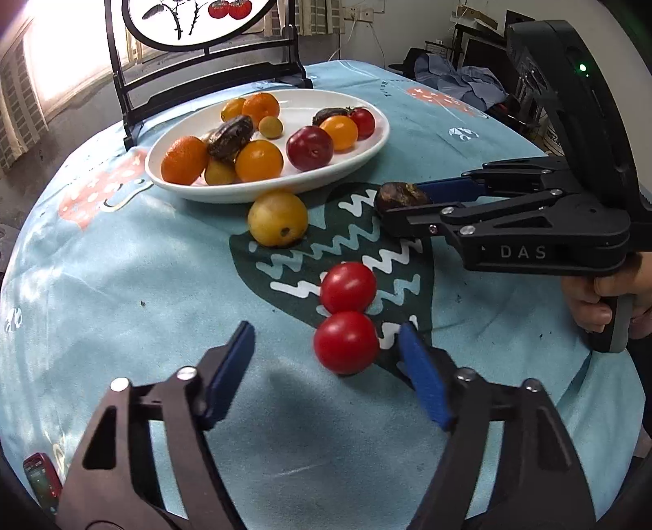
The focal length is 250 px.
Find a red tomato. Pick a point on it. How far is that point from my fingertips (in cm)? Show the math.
Where the fingertips would meet: pixel (325, 324), depth ≈ 13.1 cm
Red tomato: pixel (345, 343), depth ≈ 10.3 cm
Ahead = object depth − fingertip depth = 10.3 − 13.1 = -2.8 cm
Right of the fingertips ≈ 0.8 cm
Down from the fingertips ≈ 0.1 cm
Distance = √(ahead² + right² + down²) = √((-2.8)² + 0.8² + 0.1²) = 2.9 cm
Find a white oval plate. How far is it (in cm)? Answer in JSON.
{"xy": [300, 104], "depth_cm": 30.3}
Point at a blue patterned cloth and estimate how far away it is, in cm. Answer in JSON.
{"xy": [125, 277], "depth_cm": 14.3}
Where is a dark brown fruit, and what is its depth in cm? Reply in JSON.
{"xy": [392, 195], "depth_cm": 15.7}
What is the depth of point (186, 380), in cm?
6.4
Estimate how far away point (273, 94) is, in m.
0.30
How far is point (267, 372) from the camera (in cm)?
11.6
